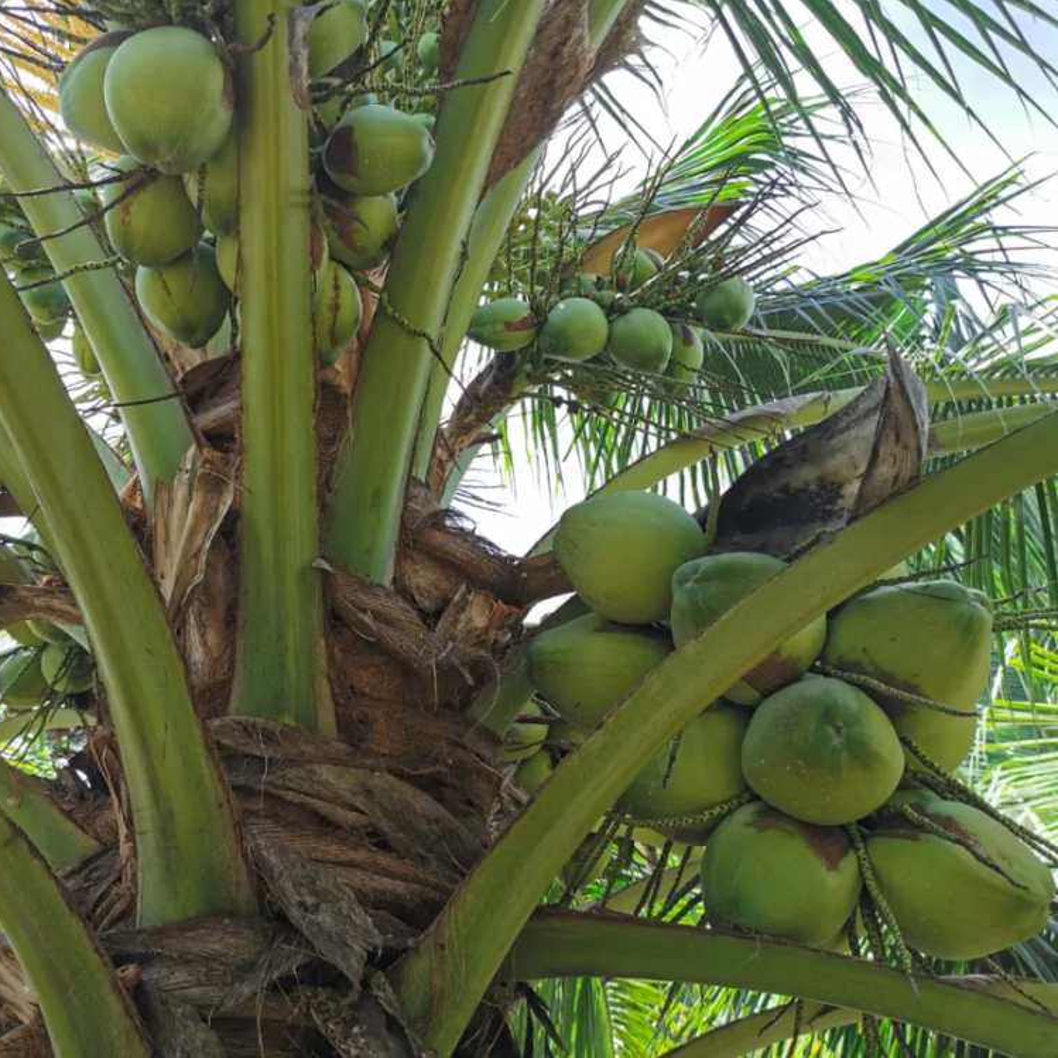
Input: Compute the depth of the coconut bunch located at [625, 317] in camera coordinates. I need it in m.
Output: 3.24 m.
